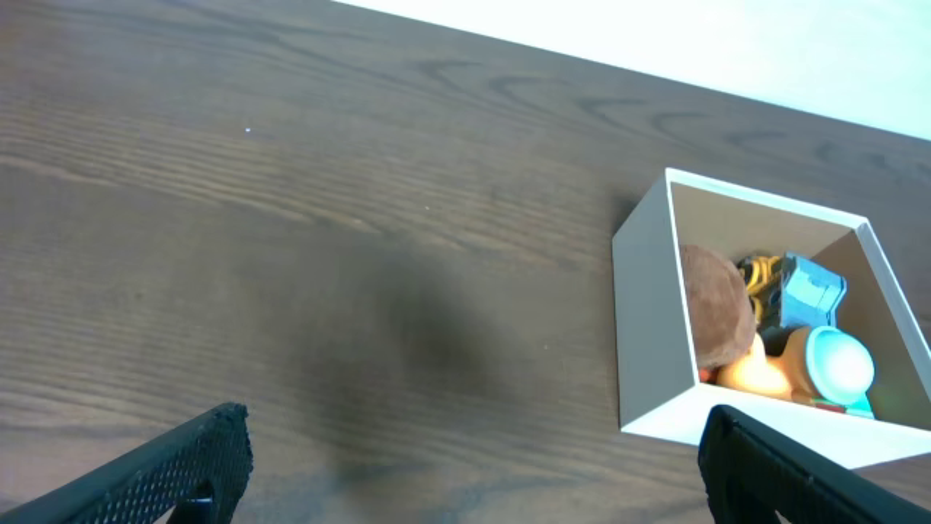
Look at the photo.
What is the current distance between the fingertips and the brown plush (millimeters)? My estimate: 305 mm.
